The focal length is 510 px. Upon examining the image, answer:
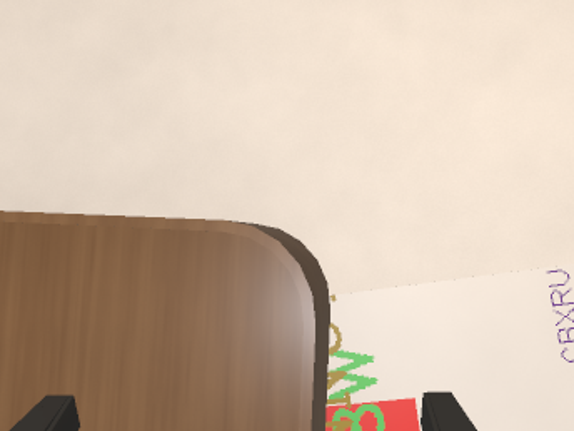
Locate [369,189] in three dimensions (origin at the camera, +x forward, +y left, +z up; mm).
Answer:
(204, -34, 11)

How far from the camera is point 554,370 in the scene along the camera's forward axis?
0.610 ft

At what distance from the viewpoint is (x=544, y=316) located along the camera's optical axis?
187 mm

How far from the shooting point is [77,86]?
0.233 meters

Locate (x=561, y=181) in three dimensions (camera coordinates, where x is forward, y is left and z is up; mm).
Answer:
(189, -106, 13)

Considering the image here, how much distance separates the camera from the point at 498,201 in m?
0.193

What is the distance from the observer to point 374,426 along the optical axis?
0.199 meters

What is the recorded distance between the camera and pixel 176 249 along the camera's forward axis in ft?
0.709

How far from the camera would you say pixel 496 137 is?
194 mm

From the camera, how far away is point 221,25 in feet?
0.722

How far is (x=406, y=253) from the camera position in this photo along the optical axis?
0.200m
